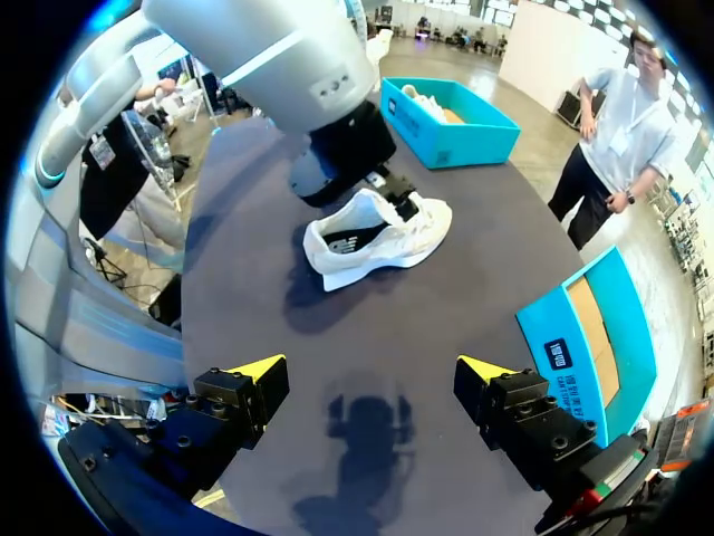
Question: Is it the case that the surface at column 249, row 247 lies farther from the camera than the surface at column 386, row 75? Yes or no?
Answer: no

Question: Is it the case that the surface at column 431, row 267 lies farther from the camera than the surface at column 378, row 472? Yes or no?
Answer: yes

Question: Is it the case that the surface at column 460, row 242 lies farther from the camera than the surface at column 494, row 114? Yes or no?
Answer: no

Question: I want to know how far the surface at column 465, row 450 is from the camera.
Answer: 11.3 inches

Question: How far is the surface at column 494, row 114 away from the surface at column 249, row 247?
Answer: 31.0 inches

